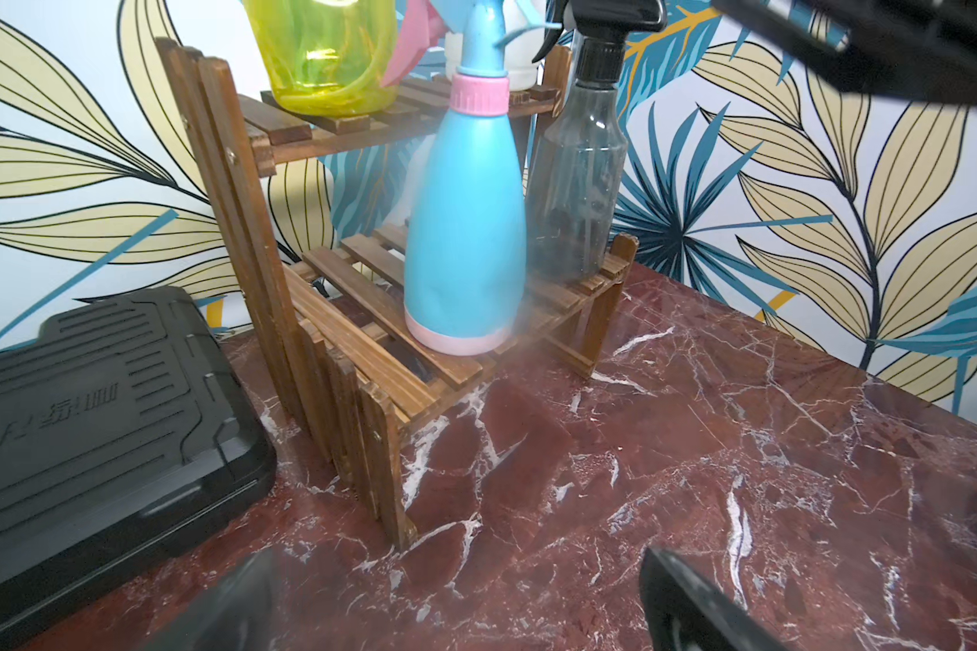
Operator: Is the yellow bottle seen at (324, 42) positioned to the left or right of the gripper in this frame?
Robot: It's left for the yellow bottle seen at (324, 42).
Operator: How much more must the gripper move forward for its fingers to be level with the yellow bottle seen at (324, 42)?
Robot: The yellow bottle seen at (324, 42) is 19.4 cm ahead.
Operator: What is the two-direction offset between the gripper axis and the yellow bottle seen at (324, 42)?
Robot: The sideways and vertical offset from the gripper's axis to the yellow bottle seen at (324, 42) is 7.1 cm left and 13.0 cm up.
